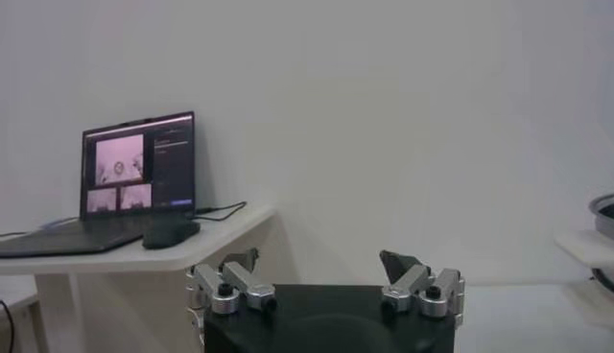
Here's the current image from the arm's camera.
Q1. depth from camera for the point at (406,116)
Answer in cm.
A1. approx. 66.5 cm

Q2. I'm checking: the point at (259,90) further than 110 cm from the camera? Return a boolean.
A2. false

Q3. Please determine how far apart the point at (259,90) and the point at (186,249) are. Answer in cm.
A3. approx. 42.1 cm

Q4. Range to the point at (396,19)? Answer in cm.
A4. approx. 65.6 cm

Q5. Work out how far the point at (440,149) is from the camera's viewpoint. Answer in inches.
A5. approx. 25.7 in

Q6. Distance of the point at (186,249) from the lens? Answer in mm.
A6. approx. 474 mm

